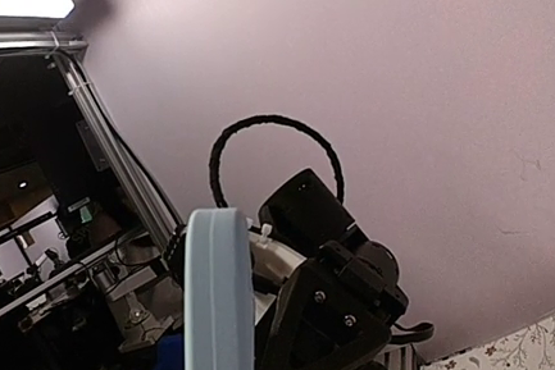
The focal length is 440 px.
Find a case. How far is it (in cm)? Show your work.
Location: (219, 350)
Edge pixels: (183, 348), (253, 348)
Size in the image = 253 - 183 = 70 px
Real size ~ 1.2 cm
Depth = focal length * real size / size in the image = 440 * 1.2 / 70 = 7.5 cm
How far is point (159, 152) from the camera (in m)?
0.73
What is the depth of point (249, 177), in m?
0.68
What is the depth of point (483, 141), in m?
0.54
